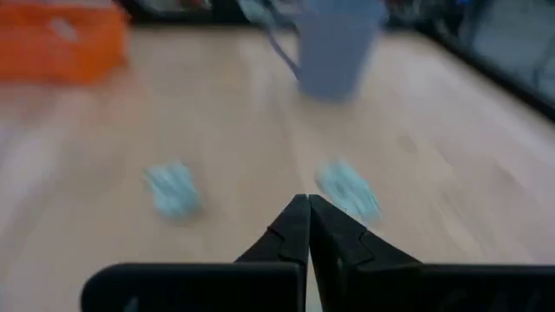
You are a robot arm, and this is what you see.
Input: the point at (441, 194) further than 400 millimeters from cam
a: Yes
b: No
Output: b
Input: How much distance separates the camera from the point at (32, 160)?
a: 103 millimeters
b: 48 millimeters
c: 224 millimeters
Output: c
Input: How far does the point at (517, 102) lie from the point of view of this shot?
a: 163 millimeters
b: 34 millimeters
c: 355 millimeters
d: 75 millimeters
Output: c
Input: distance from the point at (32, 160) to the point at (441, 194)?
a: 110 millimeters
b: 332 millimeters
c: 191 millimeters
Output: b
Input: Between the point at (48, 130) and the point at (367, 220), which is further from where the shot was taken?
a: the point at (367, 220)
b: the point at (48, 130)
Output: b
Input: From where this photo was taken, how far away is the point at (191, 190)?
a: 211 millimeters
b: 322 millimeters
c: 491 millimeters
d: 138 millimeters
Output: a
